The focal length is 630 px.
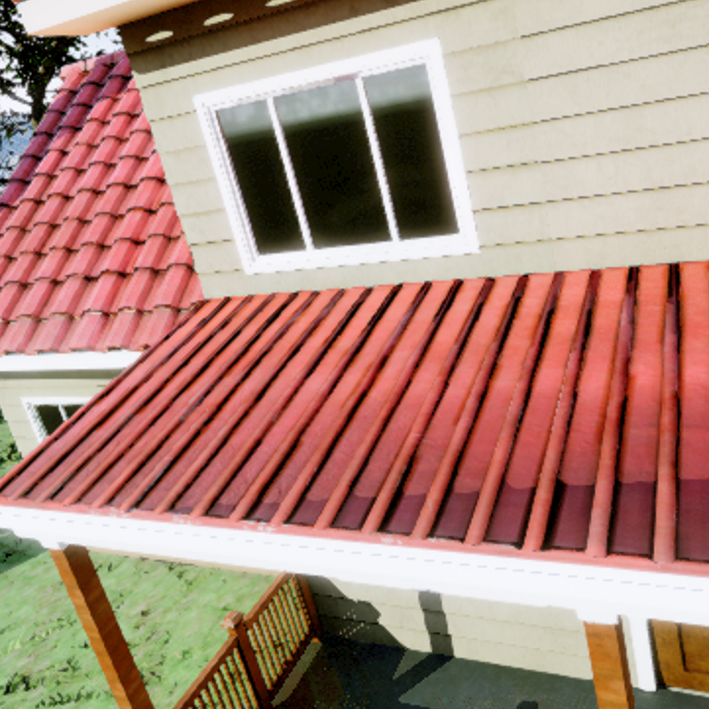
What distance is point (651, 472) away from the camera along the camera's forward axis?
2.46 metres

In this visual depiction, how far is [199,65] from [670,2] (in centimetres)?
323

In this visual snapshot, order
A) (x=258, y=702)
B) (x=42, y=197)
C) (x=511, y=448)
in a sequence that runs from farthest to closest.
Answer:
(x=42, y=197) > (x=258, y=702) > (x=511, y=448)

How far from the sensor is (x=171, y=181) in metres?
5.14

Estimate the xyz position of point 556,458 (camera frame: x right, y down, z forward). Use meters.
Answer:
(0.88, 0.44, 2.67)

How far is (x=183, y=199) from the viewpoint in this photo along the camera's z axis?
5171 millimetres

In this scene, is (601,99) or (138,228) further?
(138,228)

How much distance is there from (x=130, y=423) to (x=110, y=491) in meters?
0.65

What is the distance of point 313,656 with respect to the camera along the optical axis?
6514 millimetres

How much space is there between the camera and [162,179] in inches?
307

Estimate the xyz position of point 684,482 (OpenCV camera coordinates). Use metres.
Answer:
(1.29, 0.50, 2.36)

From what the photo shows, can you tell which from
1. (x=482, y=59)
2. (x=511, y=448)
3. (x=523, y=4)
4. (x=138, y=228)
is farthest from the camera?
(x=138, y=228)

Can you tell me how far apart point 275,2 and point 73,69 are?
751 centimetres

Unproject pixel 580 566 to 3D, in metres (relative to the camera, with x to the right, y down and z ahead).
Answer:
(0.83, 0.76, 2.31)

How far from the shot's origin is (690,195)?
331 cm

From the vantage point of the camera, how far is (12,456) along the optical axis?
13834 millimetres

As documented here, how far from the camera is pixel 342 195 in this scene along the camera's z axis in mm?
4508

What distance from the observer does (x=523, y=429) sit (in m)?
2.92

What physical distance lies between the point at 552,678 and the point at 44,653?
5916 mm

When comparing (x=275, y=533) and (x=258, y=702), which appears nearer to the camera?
(x=275, y=533)

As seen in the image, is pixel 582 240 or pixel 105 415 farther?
pixel 105 415

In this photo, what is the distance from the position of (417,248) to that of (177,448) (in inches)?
76.4

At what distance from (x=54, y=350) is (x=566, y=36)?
20.6 ft
